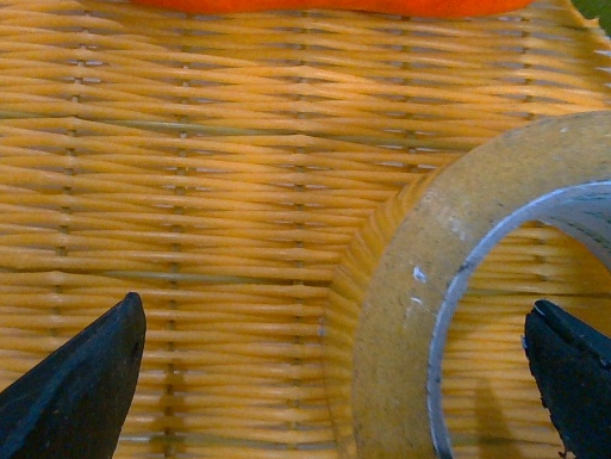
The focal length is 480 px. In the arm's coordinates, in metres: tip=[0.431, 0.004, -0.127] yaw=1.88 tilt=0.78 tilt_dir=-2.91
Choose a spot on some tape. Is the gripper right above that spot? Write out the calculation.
Tape: pixel (407, 316)
Going straight down, the gripper lands at: (328, 313)
Offset right in the picture ≈ 0.011 m
Offset up in the picture ≈ 0.000 m
Picture right, in the arm's axes = (cos(yaw), sin(yaw)) = (cos(1.88), sin(1.88)) = (-0.304, 0.953)
Picture up, in the arm's axes = (-sin(yaw), cos(yaw)) = (-0.953, -0.304)
Move = offset right × picture right + offset up × picture up = 0.011 × (-0.304, 0.953) + 0.000 × (-0.953, -0.304) = (-0.003, 0.010) m
Target = tip + move = (0.431, 0.004) + (-0.003, 0.010) = (0.428, 0.014) m
Length of the move = √((-0.003)² + 0.010²) = 0.010 m
Lined up (within 0.02 m)? 0.010 < 0.02, so yes
